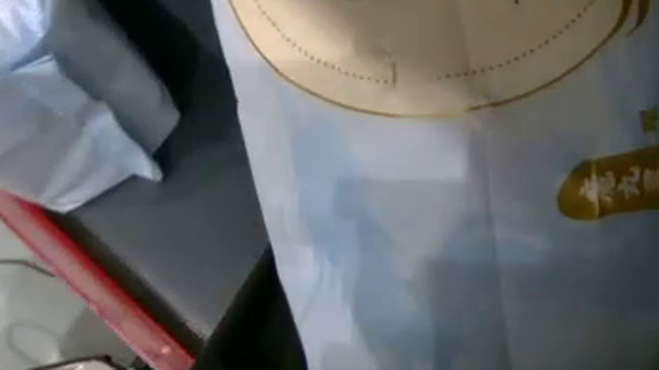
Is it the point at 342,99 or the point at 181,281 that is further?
the point at 181,281

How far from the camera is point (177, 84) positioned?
0.32 m

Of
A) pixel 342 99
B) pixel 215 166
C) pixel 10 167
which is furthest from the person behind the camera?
pixel 215 166

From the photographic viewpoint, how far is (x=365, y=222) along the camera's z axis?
73 millimetres

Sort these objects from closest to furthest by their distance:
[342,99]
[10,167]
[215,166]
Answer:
[342,99], [10,167], [215,166]

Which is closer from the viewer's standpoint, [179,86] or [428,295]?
[428,295]

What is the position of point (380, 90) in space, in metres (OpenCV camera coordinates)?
(0.006, -0.010, 0.069)

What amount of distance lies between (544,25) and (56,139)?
0.729ft

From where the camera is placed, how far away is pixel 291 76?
7.2 centimetres

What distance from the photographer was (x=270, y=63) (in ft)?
0.24

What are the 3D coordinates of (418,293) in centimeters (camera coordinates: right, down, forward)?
(1.0, 1.3, 7.3)

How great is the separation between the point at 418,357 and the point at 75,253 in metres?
0.25

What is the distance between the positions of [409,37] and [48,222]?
27.0 cm

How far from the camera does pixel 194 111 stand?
1.022 feet

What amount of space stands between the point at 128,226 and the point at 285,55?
9.61 inches

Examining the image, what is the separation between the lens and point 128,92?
0.869 ft

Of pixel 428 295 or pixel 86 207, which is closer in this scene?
pixel 428 295

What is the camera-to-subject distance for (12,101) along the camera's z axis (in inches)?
8.48

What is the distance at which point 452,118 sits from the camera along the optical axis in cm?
6.7

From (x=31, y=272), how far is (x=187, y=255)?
110.3 centimetres

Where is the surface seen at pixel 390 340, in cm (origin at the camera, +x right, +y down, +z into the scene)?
(0.7, 1.9, 7.5)

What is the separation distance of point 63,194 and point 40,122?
0.201ft

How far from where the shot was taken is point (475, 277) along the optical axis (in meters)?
0.07
